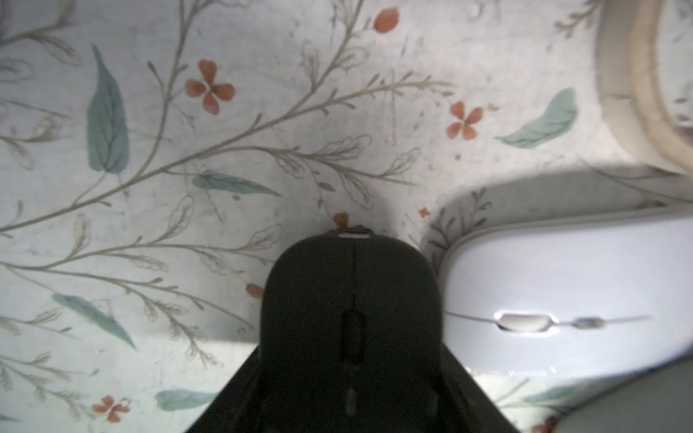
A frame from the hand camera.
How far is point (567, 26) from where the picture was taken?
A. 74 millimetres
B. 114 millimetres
A
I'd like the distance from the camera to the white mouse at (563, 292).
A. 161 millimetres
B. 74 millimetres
B
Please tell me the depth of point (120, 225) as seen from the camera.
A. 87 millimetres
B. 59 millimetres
A
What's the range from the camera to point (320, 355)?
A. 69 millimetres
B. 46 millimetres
A
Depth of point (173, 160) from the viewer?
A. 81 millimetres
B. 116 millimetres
A
